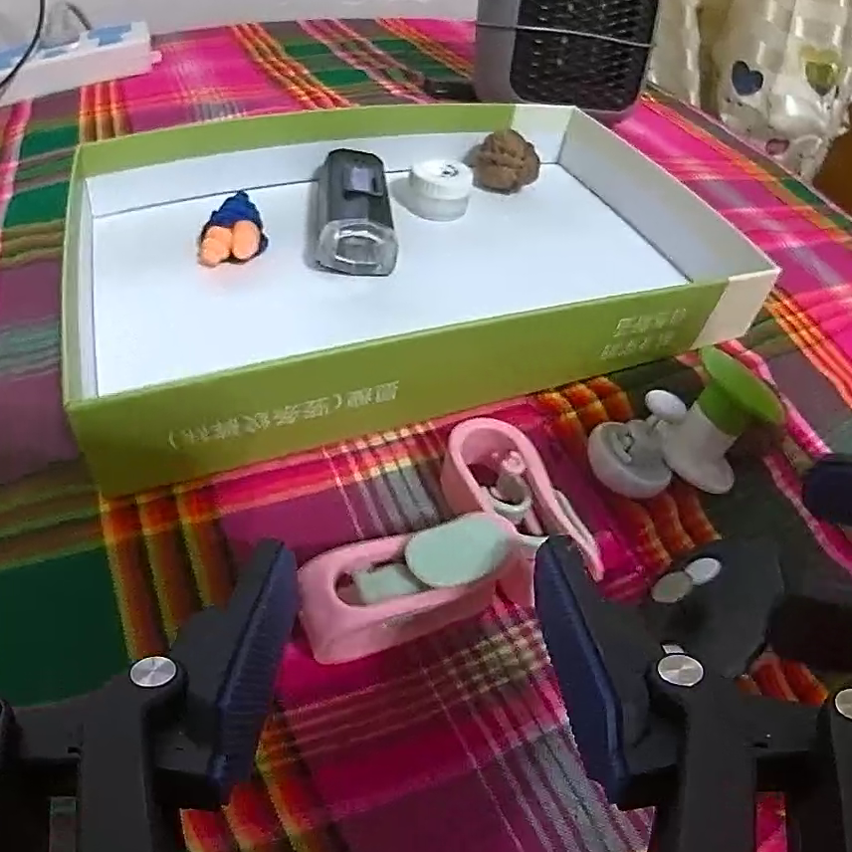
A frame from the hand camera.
Sweeping the gripper from the image's right edge toward its left edge, which object does it meet first, the flashlight at (353, 211) or the walnut at (503, 156)?

the walnut

For someone standing behind the camera and facing the same way, is the flashlight at (353, 211) to their right or left of the walnut at (503, 156)?

left

